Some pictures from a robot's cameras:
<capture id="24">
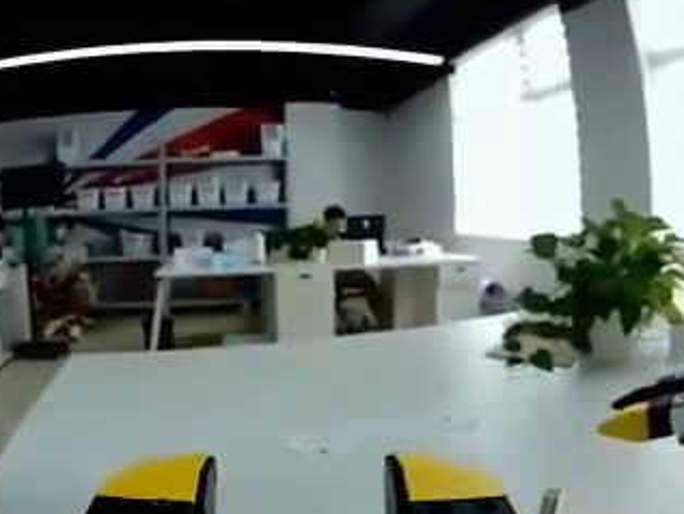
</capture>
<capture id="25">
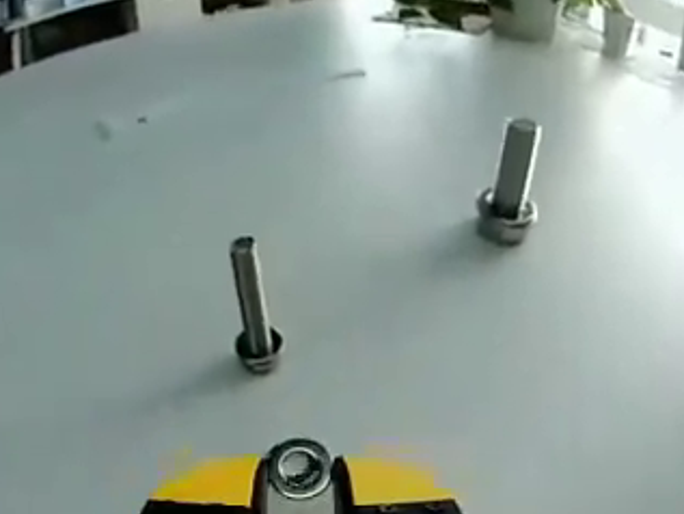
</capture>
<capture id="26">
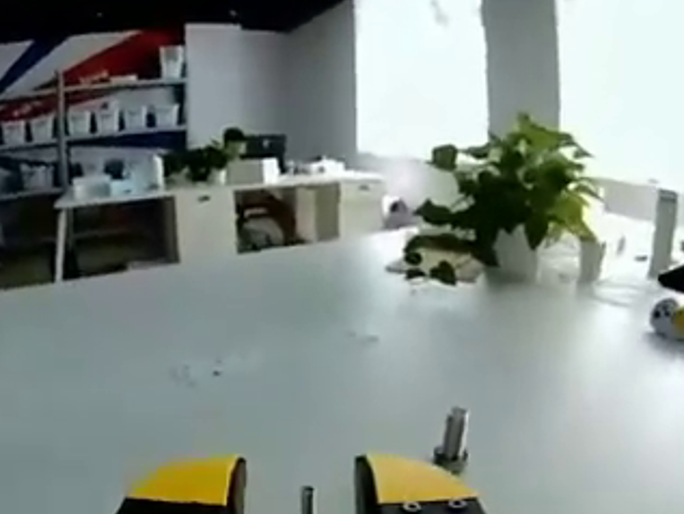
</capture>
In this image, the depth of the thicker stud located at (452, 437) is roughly 0.40m.
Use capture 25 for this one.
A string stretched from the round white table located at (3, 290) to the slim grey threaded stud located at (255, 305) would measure 0.18m.
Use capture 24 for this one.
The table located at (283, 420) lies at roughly 0.71m from the camera.
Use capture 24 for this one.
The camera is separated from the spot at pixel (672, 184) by 2.45m.
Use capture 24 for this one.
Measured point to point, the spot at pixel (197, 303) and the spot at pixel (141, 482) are 4.98m apart.
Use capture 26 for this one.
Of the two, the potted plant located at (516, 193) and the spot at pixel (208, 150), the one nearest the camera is the potted plant located at (516, 193).
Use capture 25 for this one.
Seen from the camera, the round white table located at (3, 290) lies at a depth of 0.22m.
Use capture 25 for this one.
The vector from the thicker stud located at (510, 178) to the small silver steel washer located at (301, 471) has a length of 0.19m.
